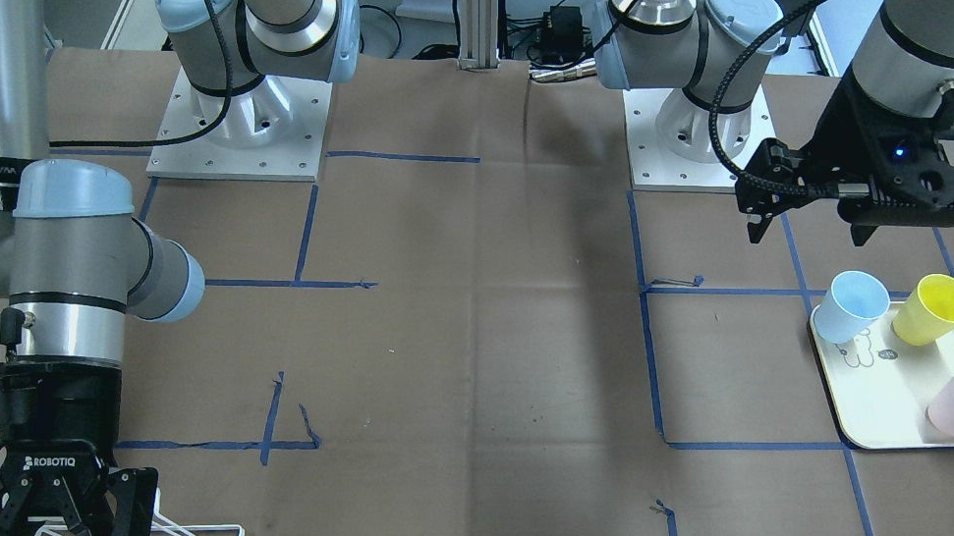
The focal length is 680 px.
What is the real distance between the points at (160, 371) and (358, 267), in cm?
29.1
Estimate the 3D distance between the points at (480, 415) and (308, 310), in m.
0.28
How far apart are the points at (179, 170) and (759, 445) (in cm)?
92.8
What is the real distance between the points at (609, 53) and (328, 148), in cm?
46.4
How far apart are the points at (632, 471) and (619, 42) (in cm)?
57.0
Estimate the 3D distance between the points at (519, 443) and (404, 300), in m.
0.26
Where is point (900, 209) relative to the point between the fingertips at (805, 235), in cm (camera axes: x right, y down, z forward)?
-1.2, 1.2, -17.5
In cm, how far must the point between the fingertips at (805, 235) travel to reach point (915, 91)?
19.2
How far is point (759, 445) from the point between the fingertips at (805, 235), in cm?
35.7
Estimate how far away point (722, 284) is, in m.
1.00
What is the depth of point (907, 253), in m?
1.04
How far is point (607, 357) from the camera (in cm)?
93.0
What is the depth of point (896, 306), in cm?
95.6
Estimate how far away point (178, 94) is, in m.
1.12
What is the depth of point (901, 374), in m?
0.94
